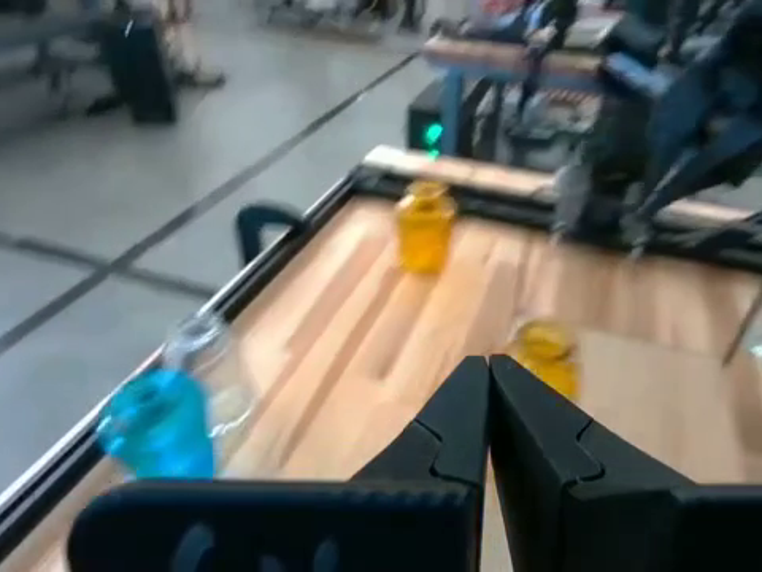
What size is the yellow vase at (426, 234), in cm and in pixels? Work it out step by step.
Actual size ~ 10.9 cm
Endpoints: (426, 181), (426, 272)
Size in pixels = 272 - 181 = 91 px
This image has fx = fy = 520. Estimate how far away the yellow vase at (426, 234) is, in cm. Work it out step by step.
Depth = focal length * actual size / size in pixels = 520 * 10.9 / 91 = 62.3 cm
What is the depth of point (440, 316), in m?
0.572
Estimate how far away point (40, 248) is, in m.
2.115
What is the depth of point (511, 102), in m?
2.849
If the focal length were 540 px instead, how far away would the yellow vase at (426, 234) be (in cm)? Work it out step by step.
Depth = focal length * actual size / size in pixels = 540 * 10.9 / 91 = 64.7 cm
